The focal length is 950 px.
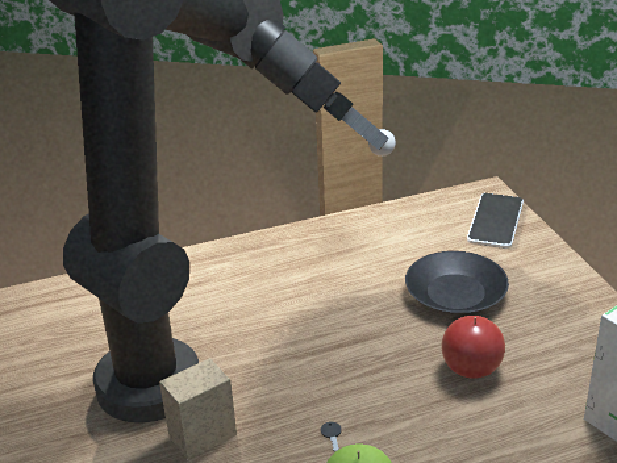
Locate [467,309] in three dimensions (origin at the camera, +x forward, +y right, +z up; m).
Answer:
(1.338, 0.225, -0.111)

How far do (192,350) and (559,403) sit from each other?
0.478 meters

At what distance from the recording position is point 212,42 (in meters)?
1.357

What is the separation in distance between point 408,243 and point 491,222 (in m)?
0.143

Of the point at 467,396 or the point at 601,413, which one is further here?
the point at 467,396

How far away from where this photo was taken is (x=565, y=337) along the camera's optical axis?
1293mm

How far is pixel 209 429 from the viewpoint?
3.727ft

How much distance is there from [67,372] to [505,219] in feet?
2.352

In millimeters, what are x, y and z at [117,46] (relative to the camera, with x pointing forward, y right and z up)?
(972, -192, 186)

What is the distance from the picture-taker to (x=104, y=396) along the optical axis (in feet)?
3.908

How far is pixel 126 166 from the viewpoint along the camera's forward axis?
1037mm

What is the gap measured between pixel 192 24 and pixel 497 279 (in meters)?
0.572

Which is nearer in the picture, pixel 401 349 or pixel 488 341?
pixel 488 341

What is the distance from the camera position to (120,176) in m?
1.040

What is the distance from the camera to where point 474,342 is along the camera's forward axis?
3.903 feet

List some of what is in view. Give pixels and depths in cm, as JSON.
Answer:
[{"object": "phone", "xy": [495, 220], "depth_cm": 152.7}]

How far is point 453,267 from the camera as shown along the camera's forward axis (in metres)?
1.423
